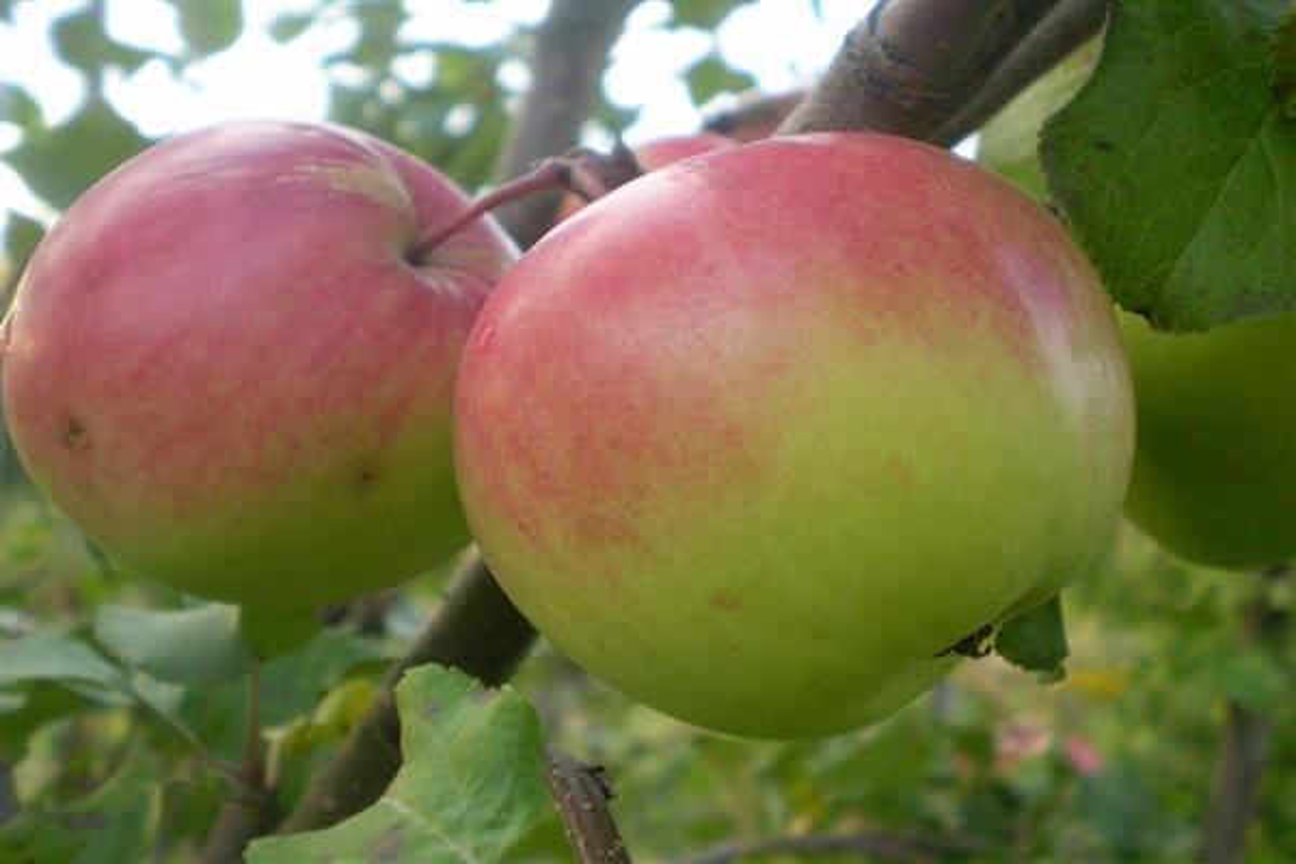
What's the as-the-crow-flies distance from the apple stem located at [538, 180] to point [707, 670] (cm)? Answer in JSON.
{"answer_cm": 7.4}

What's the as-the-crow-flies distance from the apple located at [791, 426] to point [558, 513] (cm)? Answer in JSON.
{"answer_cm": 2.8}

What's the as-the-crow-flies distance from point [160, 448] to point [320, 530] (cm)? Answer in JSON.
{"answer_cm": 2.2}

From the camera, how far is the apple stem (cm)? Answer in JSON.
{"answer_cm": 30.1}

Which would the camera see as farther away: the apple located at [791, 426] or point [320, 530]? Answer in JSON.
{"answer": "point [320, 530]"}

